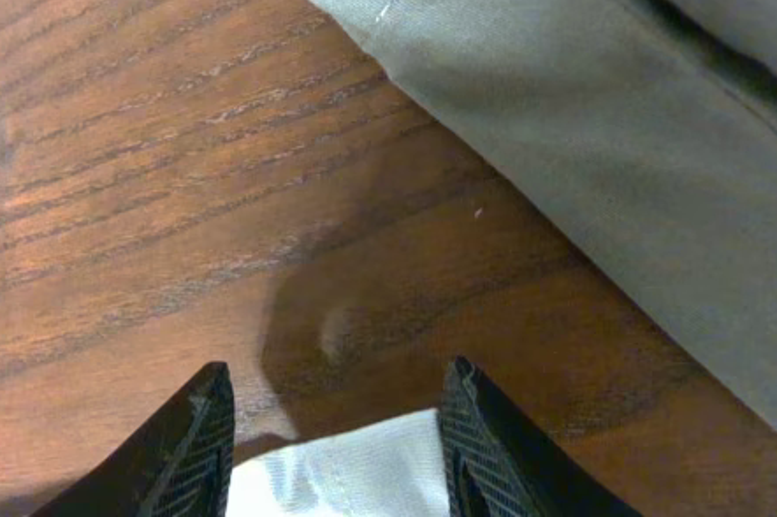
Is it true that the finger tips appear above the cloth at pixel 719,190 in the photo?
No.
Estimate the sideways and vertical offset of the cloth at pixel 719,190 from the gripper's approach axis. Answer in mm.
57 millimetres right and 37 millimetres up.
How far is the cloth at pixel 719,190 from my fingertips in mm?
68 millimetres.
